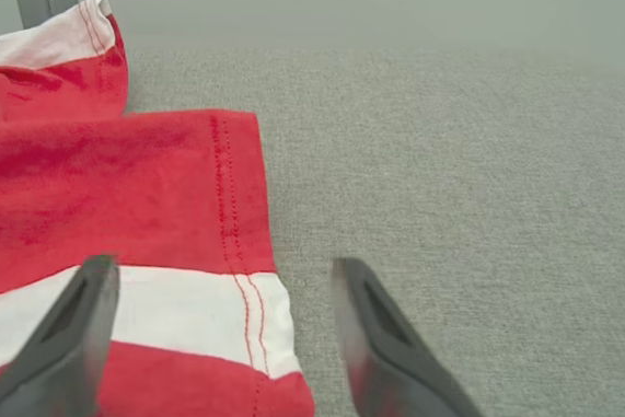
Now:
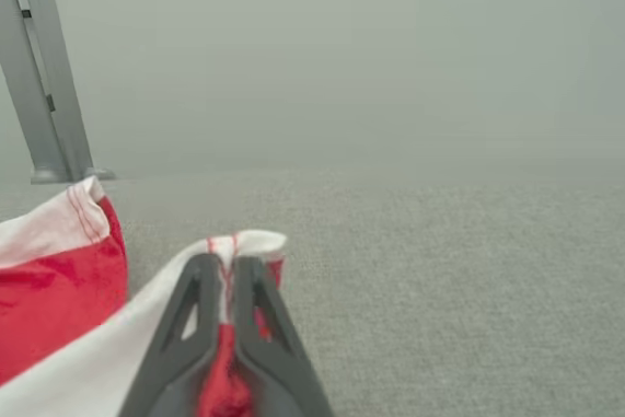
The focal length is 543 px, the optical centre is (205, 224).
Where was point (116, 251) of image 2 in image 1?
[120, 61]
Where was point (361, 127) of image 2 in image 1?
[347, 30]
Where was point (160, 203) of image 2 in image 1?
[156, 48]
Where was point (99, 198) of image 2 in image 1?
[106, 13]
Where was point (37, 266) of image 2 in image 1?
[48, 72]
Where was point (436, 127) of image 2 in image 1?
[416, 38]
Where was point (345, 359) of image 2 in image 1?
[308, 155]
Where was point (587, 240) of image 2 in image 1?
[524, 99]
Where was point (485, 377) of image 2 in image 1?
[420, 174]
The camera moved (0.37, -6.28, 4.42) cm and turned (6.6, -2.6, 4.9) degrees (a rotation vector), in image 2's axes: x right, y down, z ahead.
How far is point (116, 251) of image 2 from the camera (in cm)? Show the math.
Same point in image 1: (120, 61)
Lens distortion: small
With the camera's turn undone = (120, 61) rotated by (-6.6, 2.6, -4.9) degrees = (136, 134)
Disparity in y = 134 - 251 = -117 px
Pixels from centre = 134 - 224 = -90 px
Depth = (focal length * move down - pixels from centre * move ahead) / disparity = (543 * (-6.28) - (-90) * 4.42) / (-117) = (-3410.04 - (-397.8)) / (-117) = -3012.24 / (-117) = 25.7 cm
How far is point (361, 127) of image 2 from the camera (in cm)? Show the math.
Same point in image 1: (347, 30)
Lens distortion: small
With the camera's turn undone = (347, 30) rotated by (-6.6, 2.6, -4.9) degrees = (354, 84)
Disparity in y = 84 - 127 = -43 px
Pixels from centre = 84 - 224 = -140 px
Depth = (focal length * move down - pixels from centre * move ahead) / disparity = (543 * (-6.28) - (-140) * 4.42) / (-43) = (-3410.04 - (-618.8)) / (-43) = -2791.24 / (-43) = 64.9 cm
